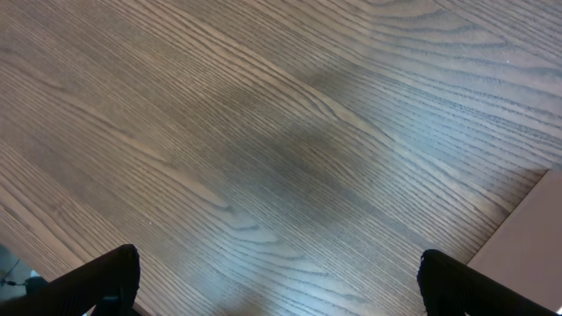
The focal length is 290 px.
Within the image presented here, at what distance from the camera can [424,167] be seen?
28.3 cm

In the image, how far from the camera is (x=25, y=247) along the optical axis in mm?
415

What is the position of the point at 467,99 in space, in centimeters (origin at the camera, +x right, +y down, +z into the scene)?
(17.6, -5.7, 26.9)

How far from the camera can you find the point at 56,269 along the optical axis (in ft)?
1.33

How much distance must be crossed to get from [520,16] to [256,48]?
0.811ft

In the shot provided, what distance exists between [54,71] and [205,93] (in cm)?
22.0

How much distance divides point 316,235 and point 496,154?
0.634 ft

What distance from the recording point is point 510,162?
0.27 meters

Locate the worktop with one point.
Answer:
(262, 132)

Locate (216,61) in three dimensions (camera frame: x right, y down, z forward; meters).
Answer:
(-0.074, -0.111, 0.320)

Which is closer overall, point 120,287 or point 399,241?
point 120,287

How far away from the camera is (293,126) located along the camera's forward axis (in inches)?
12.13

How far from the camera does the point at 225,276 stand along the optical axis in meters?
0.35

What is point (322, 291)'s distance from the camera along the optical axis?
32.0 cm

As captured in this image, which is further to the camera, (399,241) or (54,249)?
(54,249)

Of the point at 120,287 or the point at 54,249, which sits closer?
the point at 120,287

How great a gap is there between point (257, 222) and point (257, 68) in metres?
0.17

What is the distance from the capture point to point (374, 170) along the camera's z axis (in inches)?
11.58
